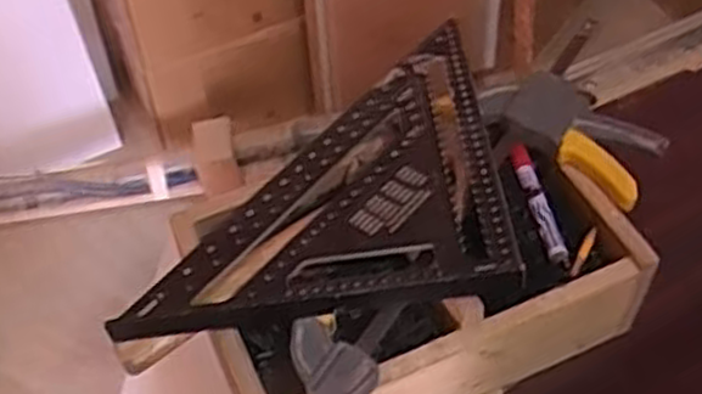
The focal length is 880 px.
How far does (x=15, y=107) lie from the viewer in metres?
1.723

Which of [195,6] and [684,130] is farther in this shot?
[195,6]

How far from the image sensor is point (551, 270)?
2.325 ft

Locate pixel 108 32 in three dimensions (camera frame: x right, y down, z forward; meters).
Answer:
(-0.479, -0.326, 1.729)

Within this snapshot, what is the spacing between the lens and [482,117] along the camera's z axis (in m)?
0.771

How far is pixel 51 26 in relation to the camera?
1.642 metres

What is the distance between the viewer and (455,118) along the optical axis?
74.8cm

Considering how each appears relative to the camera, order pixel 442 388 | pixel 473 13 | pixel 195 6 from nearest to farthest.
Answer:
pixel 442 388, pixel 195 6, pixel 473 13

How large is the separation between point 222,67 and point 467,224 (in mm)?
1116

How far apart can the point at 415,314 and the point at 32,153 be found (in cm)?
128.8

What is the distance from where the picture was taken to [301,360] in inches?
25.02

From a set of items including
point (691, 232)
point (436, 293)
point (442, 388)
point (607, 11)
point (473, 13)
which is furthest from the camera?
point (607, 11)

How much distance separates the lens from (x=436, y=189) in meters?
0.695

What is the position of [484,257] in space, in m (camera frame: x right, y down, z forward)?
(0.097, 0.044, 0.645)

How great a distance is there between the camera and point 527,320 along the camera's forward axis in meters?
0.686

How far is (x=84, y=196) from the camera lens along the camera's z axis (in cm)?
159.9

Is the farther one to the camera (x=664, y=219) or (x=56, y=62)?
(x=56, y=62)

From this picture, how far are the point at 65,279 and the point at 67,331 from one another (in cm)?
9.6

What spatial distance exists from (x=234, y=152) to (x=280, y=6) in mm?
286

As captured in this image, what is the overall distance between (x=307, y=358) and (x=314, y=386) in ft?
0.077

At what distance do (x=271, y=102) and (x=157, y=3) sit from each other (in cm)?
30.9

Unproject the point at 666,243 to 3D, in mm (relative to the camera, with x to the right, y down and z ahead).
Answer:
(304, 45, 858)

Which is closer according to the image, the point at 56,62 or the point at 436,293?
the point at 436,293
